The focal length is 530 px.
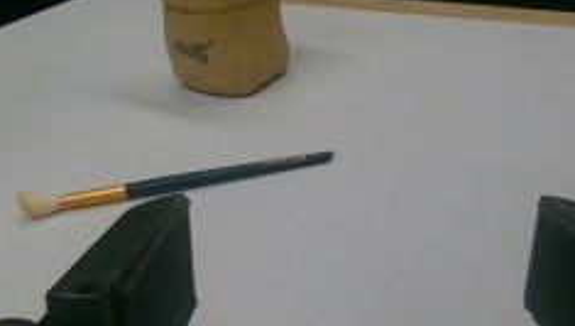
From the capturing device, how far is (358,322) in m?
0.187

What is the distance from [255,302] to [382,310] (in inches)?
1.93

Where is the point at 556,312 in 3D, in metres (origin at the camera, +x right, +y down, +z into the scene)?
(0.046, 0.025, 0.086)

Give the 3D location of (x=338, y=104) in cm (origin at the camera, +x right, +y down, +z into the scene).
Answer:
(3.3, -3.6, 33.4)

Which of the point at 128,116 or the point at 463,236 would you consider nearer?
the point at 463,236

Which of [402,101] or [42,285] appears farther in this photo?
[402,101]

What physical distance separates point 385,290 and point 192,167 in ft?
0.457

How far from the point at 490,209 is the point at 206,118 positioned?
0.612 ft

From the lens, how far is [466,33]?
1.333 ft

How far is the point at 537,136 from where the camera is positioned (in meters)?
0.269

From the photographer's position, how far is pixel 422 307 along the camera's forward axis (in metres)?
0.188

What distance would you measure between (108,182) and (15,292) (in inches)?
3.21

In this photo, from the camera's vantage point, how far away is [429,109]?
31.3 centimetres

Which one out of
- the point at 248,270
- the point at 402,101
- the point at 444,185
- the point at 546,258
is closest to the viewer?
the point at 546,258

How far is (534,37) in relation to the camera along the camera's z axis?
14.83 inches

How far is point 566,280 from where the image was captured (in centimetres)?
8.3

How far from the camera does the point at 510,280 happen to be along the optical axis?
19.1cm

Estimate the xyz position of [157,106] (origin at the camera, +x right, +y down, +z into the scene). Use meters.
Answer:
(-0.087, -0.037, 0.368)

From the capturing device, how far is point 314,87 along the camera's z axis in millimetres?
360

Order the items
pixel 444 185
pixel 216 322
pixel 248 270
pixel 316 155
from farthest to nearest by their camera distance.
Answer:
pixel 316 155 → pixel 444 185 → pixel 248 270 → pixel 216 322

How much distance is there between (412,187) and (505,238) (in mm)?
53

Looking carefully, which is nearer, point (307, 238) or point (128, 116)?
point (307, 238)
